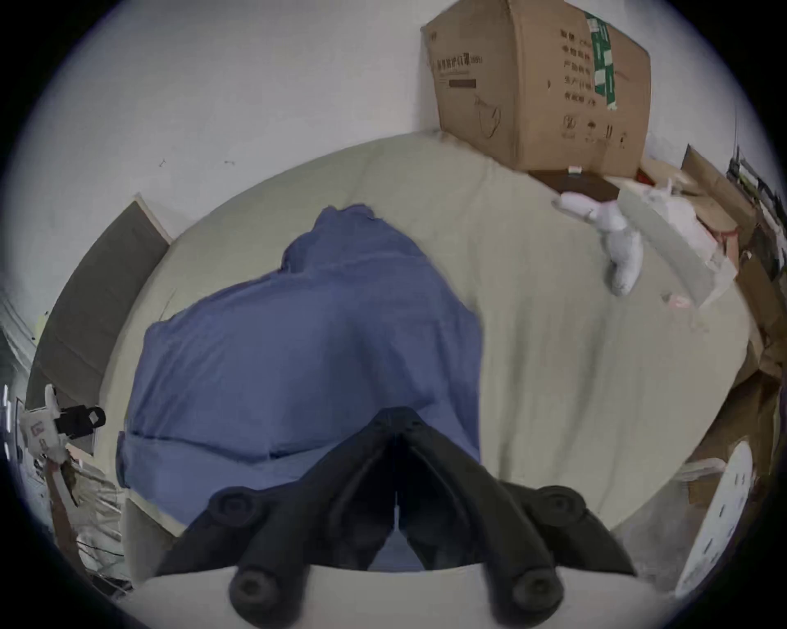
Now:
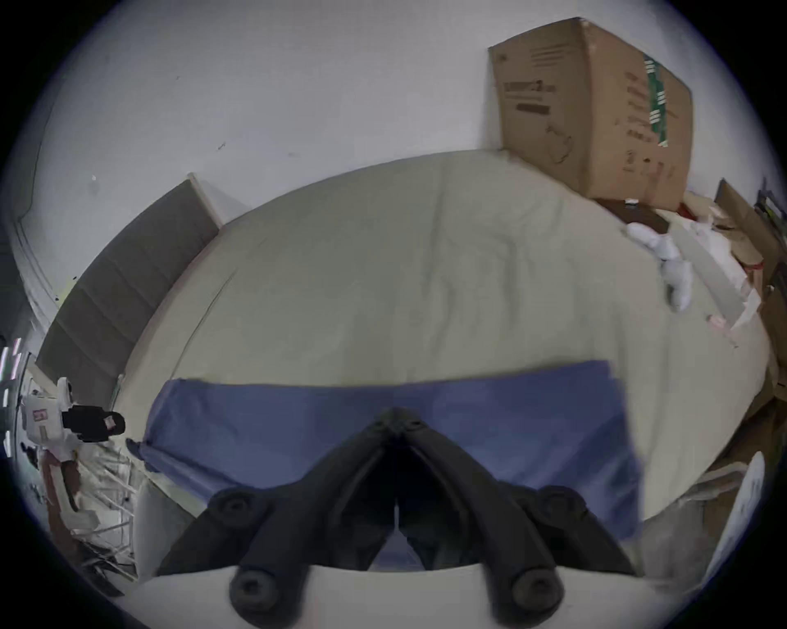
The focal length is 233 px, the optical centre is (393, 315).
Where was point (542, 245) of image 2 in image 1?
[441, 232]
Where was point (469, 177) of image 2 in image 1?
[390, 164]
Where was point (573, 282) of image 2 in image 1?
[469, 273]
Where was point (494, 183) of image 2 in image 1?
[413, 168]
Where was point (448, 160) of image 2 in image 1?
[377, 148]
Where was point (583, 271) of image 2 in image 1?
[486, 257]
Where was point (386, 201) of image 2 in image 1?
[302, 202]
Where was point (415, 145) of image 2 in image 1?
[348, 136]
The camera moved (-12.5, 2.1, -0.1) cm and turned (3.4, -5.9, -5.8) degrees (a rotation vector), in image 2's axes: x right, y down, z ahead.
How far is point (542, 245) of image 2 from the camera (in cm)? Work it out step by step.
Same point in image 1: (441, 232)
Lens distortion: too large to triangulate
Estimated depth: about 31.3 cm
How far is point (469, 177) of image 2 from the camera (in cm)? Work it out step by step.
Same point in image 1: (390, 164)
Lens distortion: too large to triangulate
Estimated depth: about 55.9 cm
